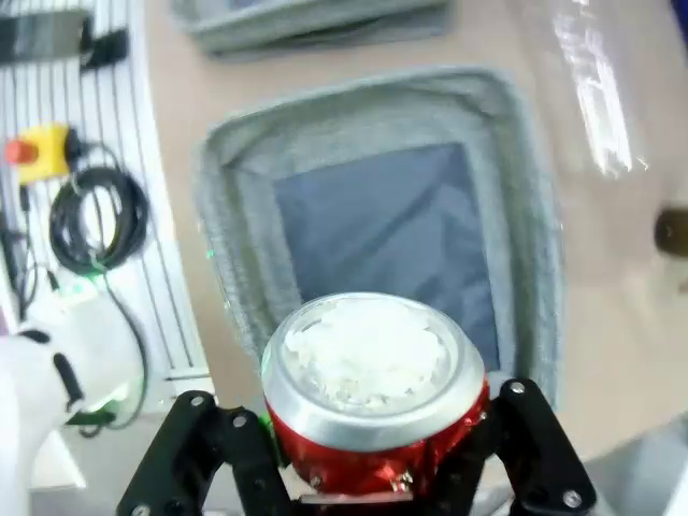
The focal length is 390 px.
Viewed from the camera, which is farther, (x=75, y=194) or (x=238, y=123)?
(x=75, y=194)

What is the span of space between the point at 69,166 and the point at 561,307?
23.37 inches

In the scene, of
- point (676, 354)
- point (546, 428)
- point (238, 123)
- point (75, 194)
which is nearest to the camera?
point (546, 428)

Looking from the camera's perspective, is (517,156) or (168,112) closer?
(517,156)

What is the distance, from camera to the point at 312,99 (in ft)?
0.765

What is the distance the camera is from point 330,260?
12.63 inches

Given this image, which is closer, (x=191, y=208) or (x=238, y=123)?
(x=238, y=123)

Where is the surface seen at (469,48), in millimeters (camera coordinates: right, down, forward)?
(109, -189, 292)

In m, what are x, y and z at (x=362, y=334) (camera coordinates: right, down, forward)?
(0.005, 0.019, 0.108)

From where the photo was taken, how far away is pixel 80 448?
0.525 meters

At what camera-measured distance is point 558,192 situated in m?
0.313

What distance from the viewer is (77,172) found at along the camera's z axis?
43.4 centimetres

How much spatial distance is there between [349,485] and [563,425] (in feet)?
1.238

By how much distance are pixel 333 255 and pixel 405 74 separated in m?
0.155

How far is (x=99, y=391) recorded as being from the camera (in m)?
0.390

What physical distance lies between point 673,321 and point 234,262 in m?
0.469

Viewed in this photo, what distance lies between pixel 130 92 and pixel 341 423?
52.5 cm

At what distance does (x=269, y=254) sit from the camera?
0.319 m

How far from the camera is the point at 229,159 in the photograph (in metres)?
0.270

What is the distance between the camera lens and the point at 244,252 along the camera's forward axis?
30.6 cm

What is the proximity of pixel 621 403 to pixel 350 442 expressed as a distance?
433 mm

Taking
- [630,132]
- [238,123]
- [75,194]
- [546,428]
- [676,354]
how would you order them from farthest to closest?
[75,194]
[676,354]
[630,132]
[238,123]
[546,428]

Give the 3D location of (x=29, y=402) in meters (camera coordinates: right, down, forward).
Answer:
(-0.299, 0.130, 0.266)
